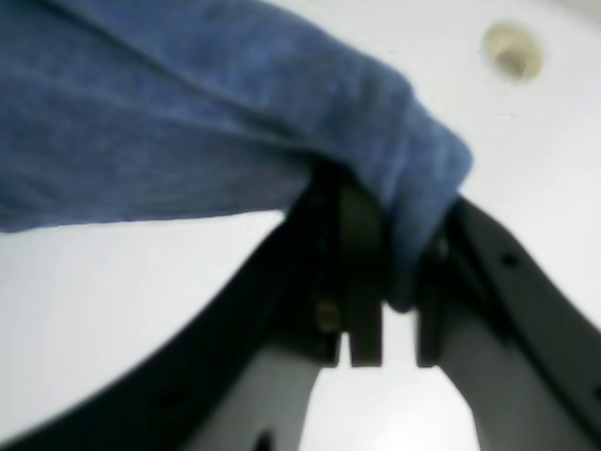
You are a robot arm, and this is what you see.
1. Is the spot at pixel (576, 243) or is the spot at pixel (205, 327) the farther one from the camera? Reply in plain English.
Of the pair the spot at pixel (576, 243) and the spot at pixel (205, 327), the one farther out is the spot at pixel (576, 243).
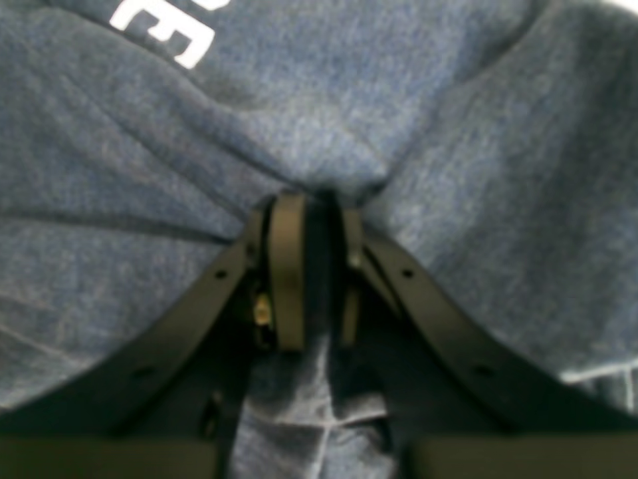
2. Is the spot at pixel (306, 392) or is the spot at pixel (413, 294) the farther one from the camera? Reply in plain English.
Of the pair the spot at pixel (306, 392) and the spot at pixel (413, 294), the one farther out is the spot at pixel (306, 392).
